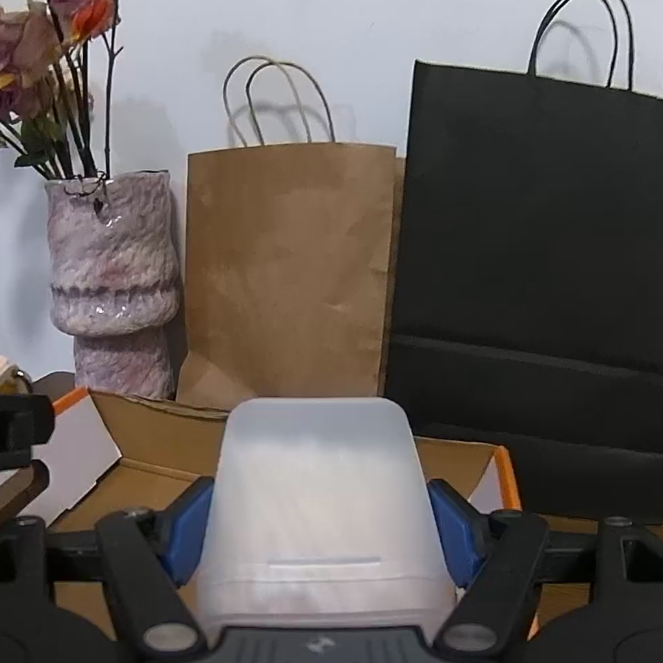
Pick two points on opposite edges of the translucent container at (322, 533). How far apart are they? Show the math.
Physical span ≈ 5.2 cm
Edge pixels: (209, 518), (433, 520)
Span in the image = √((433 - 209)² + (520 - 518)²) = 224 px
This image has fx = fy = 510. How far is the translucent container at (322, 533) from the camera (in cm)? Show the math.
Distance = focal length · physical span / span in the image = 510 · 5.2 / 224 = 11.8 cm
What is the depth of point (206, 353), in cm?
48.7
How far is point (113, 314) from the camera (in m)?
0.427
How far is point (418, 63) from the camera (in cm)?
30.3
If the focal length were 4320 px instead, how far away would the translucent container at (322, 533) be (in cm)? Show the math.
Distance = focal length · physical span / span in the image = 4320 · 5.2 / 224 = 100.3 cm
